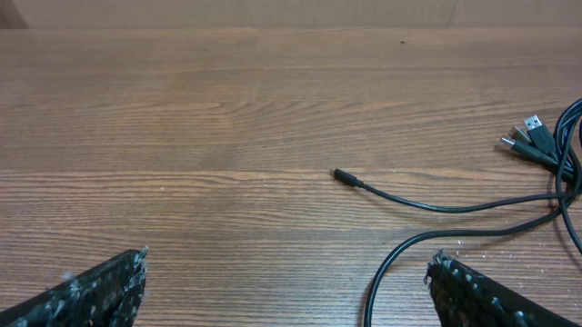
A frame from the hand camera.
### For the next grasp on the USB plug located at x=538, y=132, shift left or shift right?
right

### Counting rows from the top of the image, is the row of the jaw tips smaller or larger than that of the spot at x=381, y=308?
smaller

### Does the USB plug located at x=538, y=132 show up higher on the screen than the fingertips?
yes

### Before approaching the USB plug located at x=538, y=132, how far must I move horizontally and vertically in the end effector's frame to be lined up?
right: 25.6 cm, down: 3.1 cm

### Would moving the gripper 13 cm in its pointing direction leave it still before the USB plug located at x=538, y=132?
yes

